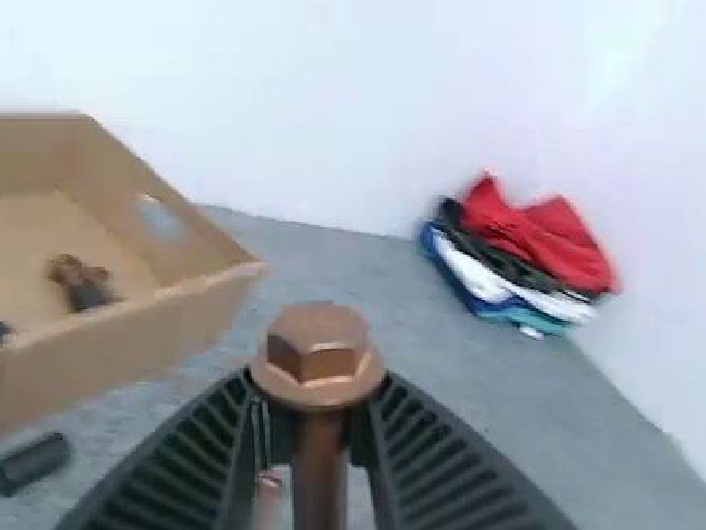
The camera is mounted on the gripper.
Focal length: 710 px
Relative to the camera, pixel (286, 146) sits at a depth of 0.659 meters.
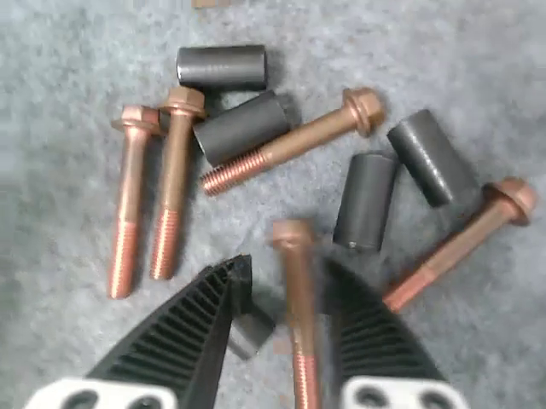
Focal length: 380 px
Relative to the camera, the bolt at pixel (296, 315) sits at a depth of 0.139 meters.
